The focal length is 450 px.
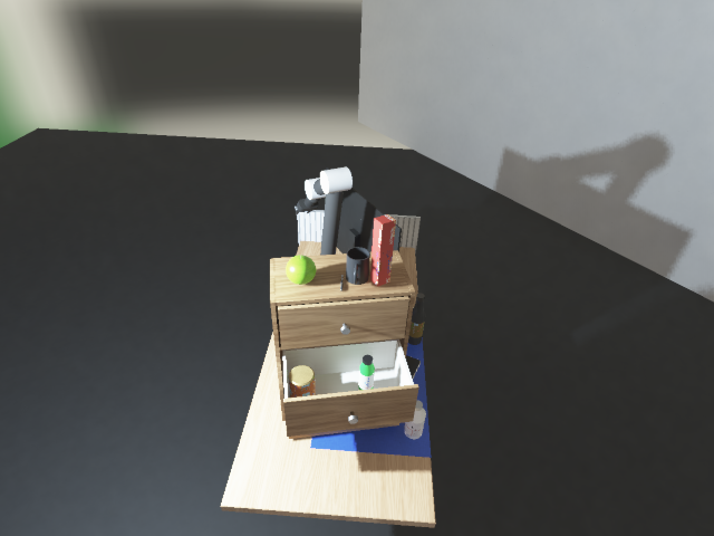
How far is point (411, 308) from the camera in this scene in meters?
1.28

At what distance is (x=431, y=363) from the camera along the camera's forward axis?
112.12 inches

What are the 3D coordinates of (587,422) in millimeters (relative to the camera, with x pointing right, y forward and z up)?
(1297, 2533, -870)

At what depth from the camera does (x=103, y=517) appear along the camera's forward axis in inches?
80.12

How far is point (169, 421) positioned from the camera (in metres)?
2.44

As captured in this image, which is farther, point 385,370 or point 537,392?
point 537,392

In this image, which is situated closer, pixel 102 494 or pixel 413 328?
pixel 413 328

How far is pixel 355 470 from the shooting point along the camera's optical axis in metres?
1.36

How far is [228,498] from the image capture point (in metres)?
1.28

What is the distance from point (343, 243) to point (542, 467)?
5.038 feet

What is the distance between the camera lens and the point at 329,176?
1.50 m

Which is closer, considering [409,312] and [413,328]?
[409,312]

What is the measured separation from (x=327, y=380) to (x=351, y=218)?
791 millimetres

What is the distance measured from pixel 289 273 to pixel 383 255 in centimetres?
25.7

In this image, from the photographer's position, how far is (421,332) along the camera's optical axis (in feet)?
5.77

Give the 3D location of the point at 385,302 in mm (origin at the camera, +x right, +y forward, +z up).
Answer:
(78, 1235, -93)

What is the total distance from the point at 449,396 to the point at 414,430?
1293 millimetres
